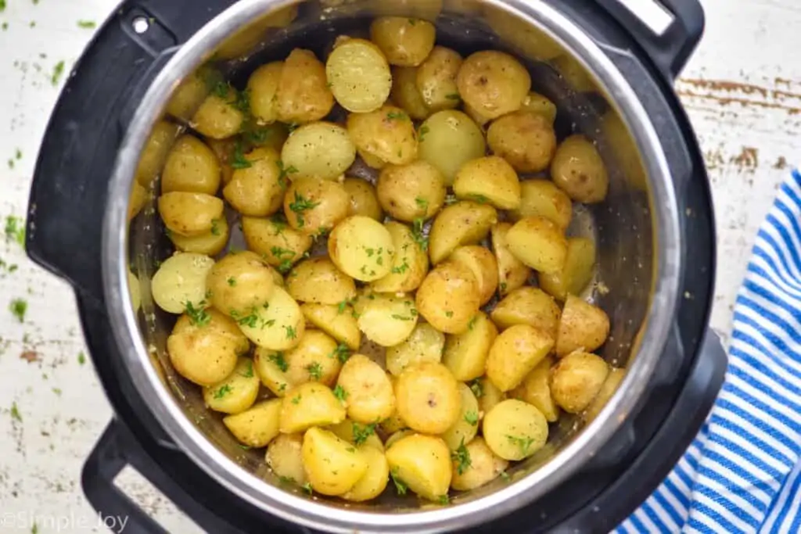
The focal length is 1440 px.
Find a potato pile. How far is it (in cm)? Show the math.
Pixel: (380, 261)
Edge pixels: (253, 73), (516, 457)
Span in pixels = √((516 - 253)² + (457 - 73)²) = 465 px
Actual span ≈ 21.7 cm
Distance from the camera = focal length × actual span / span in pixels = 1440 × 21.7 / 465 = 67.2 cm
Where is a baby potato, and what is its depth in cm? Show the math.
Pixel: (449, 141)
Edge pixels: (432, 164), (468, 117)
Span in pixels = √((468 - 432)² + (164 - 117)²) = 59 px
Actual span ≈ 2.8 cm
Distance from the camera = focal length × actual span / span in pixels = 1440 × 2.8 / 59 = 68.3 cm
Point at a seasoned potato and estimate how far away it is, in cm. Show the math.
Pixel: (205, 347)
Edge pixels: (170, 356), (245, 337)
Span in pixels = √((245 - 170)² + (356 - 337)²) = 77 px
Actual span ≈ 3.5 cm
Distance from the camera = focal length × actual span / span in pixels = 1440 × 3.5 / 77 = 65.5 cm
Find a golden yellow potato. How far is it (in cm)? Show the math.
Pixel: (358, 75)
Edge pixels: (344, 39), (371, 110)
Span in pixels = √((371 - 344)² + (110 - 39)²) = 76 px
Actual span ≈ 3.5 cm
Distance from the camera = focal length × actual span / span in pixels = 1440 × 3.5 / 76 = 66.3 cm
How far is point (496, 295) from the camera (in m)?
0.700
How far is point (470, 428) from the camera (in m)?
0.673
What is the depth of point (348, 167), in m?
0.691
